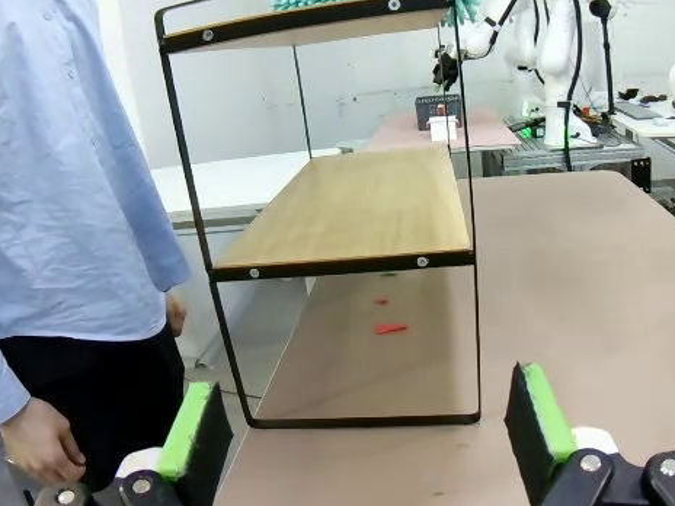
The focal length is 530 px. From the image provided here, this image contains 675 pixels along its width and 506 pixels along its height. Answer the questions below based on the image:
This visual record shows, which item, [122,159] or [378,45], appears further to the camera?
[378,45]

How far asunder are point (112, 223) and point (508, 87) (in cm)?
326.0

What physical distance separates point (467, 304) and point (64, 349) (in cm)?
49.9

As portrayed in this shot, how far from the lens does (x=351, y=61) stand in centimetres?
346.0

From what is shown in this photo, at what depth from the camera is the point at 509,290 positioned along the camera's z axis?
640 mm

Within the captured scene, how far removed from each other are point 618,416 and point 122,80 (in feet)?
6.49

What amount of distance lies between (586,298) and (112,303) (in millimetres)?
582

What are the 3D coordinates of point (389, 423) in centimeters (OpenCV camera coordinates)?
(4.5, 14.9, 44.2)

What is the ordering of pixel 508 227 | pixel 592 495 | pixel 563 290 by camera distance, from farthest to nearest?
pixel 508 227 > pixel 563 290 > pixel 592 495

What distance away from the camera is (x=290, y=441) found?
44.0 centimetres

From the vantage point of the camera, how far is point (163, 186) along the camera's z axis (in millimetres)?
1533

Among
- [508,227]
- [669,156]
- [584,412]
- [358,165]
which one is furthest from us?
[669,156]

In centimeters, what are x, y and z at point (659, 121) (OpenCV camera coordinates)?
(141.7, -55.8, 196.3)

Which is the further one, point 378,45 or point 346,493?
point 378,45

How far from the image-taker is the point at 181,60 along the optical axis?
227.2 centimetres

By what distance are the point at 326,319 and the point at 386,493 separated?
0.29 m

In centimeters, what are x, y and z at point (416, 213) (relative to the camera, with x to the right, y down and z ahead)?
(7.0, -3.5, 45.8)

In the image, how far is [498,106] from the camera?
133.66 inches

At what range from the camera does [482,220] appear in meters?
0.89

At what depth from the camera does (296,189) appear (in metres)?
0.59

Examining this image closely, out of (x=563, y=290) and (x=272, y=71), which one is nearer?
(x=563, y=290)

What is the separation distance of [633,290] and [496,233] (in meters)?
0.27

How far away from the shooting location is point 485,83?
334.8 cm
